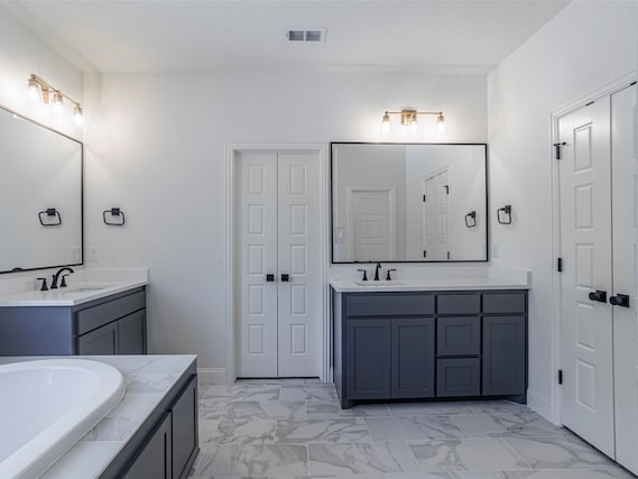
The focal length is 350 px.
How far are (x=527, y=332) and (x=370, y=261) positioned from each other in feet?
4.27

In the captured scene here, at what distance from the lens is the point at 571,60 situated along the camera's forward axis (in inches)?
91.3

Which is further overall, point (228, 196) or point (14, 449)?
point (228, 196)

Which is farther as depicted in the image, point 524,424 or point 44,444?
point 524,424

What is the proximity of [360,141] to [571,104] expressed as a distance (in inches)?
59.3

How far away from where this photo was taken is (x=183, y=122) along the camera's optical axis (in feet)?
10.1

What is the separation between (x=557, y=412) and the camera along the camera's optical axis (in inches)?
96.7

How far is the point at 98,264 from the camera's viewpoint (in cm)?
301

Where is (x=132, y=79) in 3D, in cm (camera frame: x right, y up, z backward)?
(-164, 141, -304)

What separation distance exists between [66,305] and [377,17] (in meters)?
2.69

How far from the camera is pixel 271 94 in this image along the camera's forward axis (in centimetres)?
312

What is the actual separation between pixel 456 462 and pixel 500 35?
2888 millimetres

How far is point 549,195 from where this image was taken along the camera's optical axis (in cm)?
250

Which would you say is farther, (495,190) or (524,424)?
(495,190)

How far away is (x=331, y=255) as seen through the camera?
3.15 m

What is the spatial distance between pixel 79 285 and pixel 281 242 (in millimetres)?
1701

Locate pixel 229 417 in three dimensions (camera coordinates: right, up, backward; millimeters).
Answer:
(-644, -1274, -2497)

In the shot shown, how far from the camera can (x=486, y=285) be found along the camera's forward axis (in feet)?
9.03

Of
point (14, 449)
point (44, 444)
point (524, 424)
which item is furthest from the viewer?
point (524, 424)

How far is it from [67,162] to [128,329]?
4.72ft

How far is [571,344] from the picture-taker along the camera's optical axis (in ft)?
7.73

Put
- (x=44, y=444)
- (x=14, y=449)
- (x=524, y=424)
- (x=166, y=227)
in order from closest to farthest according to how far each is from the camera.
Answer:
(x=44, y=444)
(x=14, y=449)
(x=524, y=424)
(x=166, y=227)

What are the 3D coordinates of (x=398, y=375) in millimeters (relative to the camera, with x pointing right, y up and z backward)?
(588, -1010, -2660)
